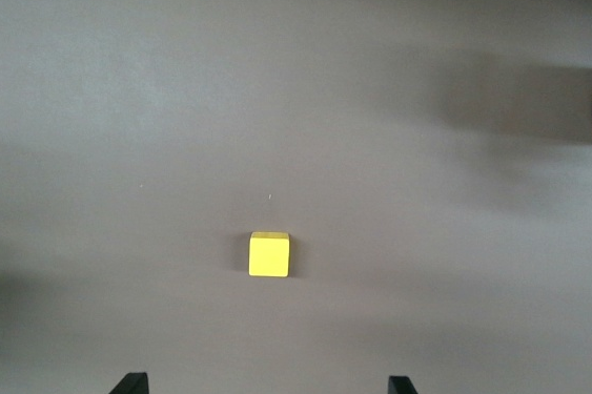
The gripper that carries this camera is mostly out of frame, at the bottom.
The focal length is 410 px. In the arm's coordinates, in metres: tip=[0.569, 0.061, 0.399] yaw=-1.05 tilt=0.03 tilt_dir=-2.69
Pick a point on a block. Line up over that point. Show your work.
Block: at (269, 253)
Where the gripper would land: (288, 243)
Gap right in the picture ≈ -0.023 m
Gap up in the picture ≈ -0.012 m
Picture right, in the arm's axes = (cos(yaw), sin(yaw)) = (cos(-1.05), sin(-1.05)) = (0.498, -0.867)
Picture up, in the arm's axes = (-sin(yaw), cos(yaw)) = (0.867, 0.498)
Move = gap right × picture right + gap up × picture up = -0.023 × (0.498, -0.867) + (-0.012) × (0.867, 0.498) = (-0.022, 0.014) m
Goal = tip + move = (0.569, 0.061) + (-0.022, 0.014) = (0.547, 0.075) m
Distance to move = √((-0.022)² + 0.014²) = 0.026 m
Lined up already (within 0.02 m)? 0.026 ≥ 0.02, so no
